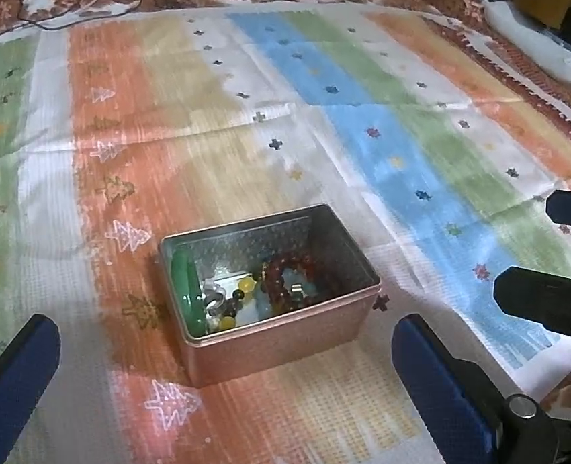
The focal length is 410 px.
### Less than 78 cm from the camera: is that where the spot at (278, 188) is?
Yes

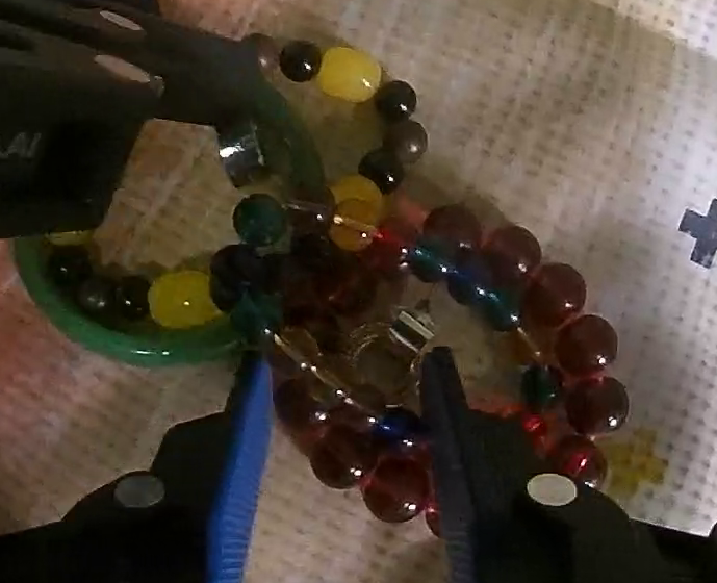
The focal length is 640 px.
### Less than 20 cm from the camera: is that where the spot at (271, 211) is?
Yes

